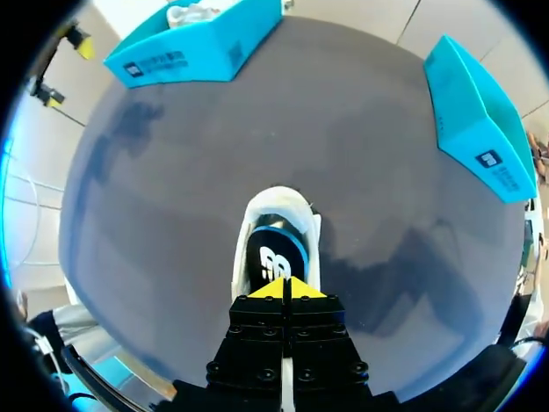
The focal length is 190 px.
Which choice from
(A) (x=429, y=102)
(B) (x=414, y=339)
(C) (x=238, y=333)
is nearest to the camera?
(C) (x=238, y=333)

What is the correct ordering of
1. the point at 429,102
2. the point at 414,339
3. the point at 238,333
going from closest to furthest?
the point at 238,333 < the point at 414,339 < the point at 429,102

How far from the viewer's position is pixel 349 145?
0.811ft

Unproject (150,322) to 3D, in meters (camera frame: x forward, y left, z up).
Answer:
(0.236, 0.237, -0.214)

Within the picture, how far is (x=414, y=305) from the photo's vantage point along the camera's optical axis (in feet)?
0.674

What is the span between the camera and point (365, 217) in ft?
0.763

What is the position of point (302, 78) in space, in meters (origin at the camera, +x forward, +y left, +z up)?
(0.270, -0.045, 0.227)

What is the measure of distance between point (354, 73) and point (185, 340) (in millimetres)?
576

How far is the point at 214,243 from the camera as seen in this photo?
0.245m

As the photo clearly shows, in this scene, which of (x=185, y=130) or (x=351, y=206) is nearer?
(x=351, y=206)

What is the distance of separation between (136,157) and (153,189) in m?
0.093

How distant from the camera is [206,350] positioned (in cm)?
22.3

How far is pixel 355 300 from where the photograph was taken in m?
0.218

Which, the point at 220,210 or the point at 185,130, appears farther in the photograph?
the point at 185,130

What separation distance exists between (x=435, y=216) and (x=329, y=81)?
29.9 centimetres

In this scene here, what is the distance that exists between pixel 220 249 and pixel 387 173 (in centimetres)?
26.8

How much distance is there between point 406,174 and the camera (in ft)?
0.769

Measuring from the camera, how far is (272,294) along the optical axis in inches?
3.57

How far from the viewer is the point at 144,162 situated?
0.274 metres

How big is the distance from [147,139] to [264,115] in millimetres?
235

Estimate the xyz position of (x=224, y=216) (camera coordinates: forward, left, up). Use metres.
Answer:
(0.248, 0.069, -0.014)

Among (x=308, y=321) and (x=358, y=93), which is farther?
(x=358, y=93)

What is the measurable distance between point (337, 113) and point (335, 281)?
0.252 meters
